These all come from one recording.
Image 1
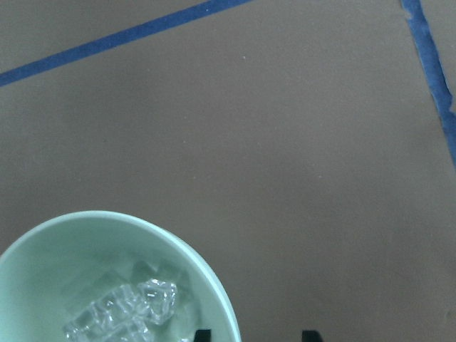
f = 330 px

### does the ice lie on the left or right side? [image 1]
left

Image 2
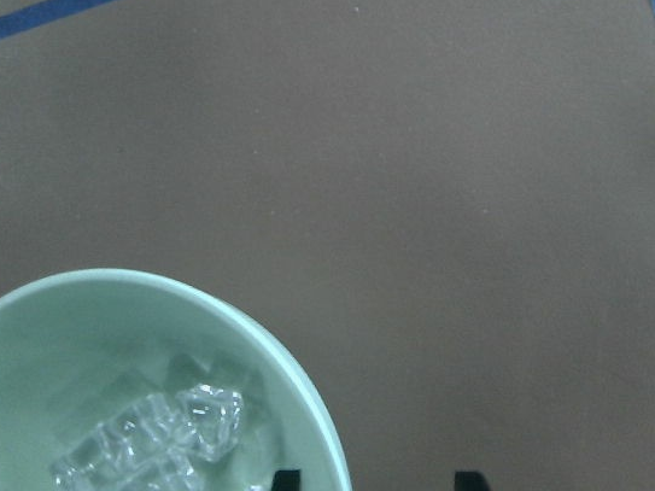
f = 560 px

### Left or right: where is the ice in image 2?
left

